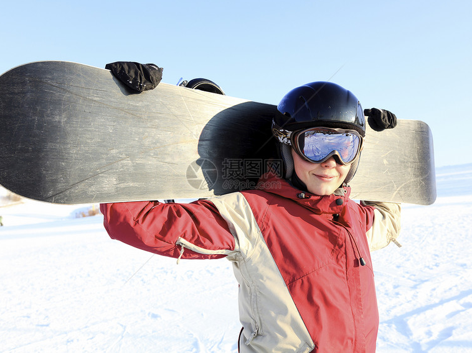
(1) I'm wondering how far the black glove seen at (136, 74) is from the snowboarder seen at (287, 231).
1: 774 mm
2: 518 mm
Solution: 2
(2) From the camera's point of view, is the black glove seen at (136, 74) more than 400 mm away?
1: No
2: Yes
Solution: 2
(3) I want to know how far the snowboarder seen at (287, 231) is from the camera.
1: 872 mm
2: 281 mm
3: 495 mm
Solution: 1
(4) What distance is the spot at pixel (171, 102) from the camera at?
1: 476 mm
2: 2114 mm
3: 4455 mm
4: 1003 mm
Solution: 4
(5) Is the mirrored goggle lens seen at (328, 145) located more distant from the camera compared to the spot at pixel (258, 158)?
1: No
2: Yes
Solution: 1
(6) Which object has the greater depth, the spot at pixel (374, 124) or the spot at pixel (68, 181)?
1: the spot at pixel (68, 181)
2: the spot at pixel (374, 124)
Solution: 2
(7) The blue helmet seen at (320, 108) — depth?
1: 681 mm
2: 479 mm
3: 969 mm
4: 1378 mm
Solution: 3
